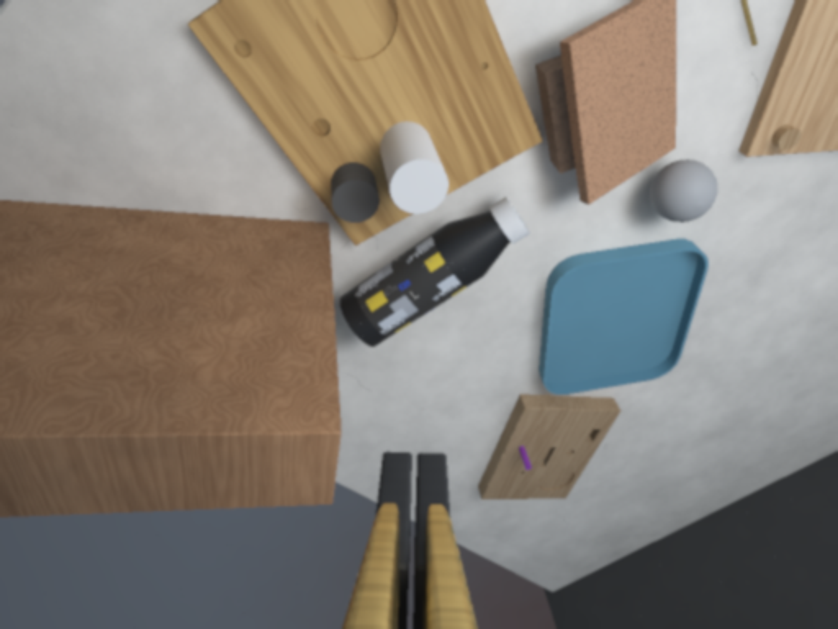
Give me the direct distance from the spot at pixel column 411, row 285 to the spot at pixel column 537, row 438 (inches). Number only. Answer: 9.9
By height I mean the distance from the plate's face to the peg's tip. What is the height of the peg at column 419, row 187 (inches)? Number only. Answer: 2.2
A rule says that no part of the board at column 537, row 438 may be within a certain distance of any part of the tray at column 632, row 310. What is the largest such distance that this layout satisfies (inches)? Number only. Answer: 0.6
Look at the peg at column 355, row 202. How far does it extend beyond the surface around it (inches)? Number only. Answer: 1.0
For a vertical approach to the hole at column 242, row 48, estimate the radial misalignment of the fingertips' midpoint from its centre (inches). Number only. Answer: 2.1
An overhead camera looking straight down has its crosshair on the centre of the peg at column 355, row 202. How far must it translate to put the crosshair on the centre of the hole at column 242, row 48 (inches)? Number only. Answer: 3.9
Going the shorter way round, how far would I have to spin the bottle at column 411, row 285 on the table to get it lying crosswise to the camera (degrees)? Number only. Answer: 35
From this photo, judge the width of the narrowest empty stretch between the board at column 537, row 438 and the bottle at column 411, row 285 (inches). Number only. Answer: 6.5
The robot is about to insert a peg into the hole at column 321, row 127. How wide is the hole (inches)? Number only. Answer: 0.4
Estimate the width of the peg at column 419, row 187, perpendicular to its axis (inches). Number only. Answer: 1.3
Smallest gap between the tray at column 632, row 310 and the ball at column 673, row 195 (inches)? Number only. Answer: 1.4
